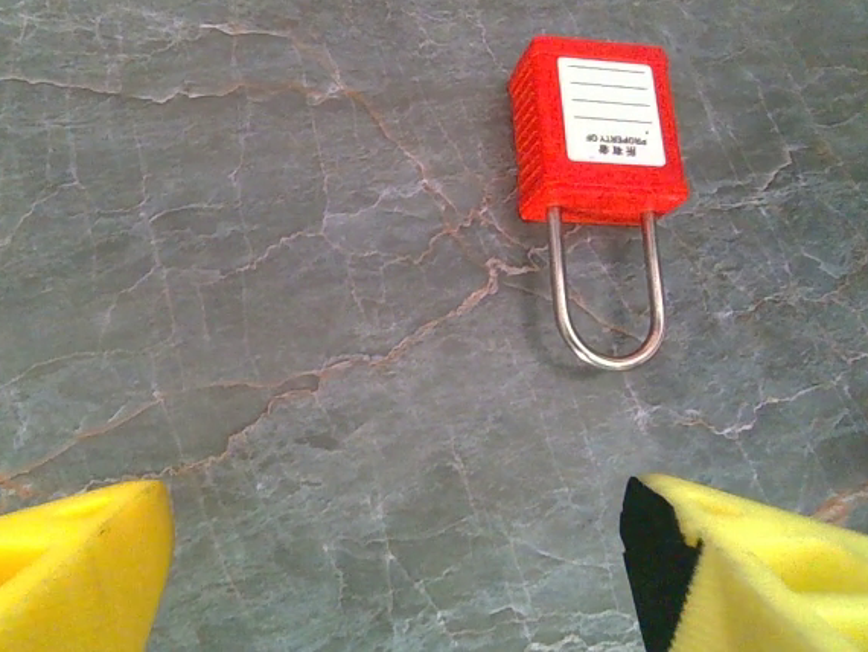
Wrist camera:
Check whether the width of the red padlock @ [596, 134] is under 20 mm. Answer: No.
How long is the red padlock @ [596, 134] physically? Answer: 86 mm.
